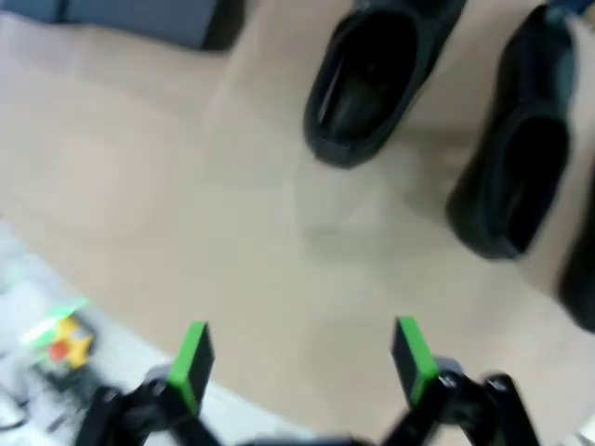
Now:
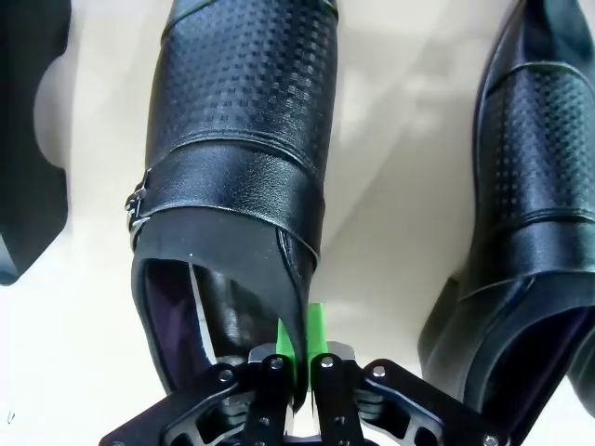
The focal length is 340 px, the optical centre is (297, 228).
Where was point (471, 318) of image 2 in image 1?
[489, 137]
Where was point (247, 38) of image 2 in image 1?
out of view
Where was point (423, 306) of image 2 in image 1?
[454, 172]
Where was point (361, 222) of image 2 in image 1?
[425, 99]
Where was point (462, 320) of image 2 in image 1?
[483, 145]
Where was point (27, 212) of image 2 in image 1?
[219, 23]
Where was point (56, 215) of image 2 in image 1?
[226, 42]
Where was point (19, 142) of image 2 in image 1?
out of view
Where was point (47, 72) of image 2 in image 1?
out of view
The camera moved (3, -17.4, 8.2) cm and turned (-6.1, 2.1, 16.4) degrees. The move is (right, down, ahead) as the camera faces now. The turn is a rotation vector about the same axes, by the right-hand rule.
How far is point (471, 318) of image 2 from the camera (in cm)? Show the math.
In image 1: (489, 137)
Lens distortion: too large to triangulate
Depth ≈ 14.0 cm
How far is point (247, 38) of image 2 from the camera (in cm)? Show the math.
In image 1: out of view, so can't triangulate
Depth ≈ 10.9 cm
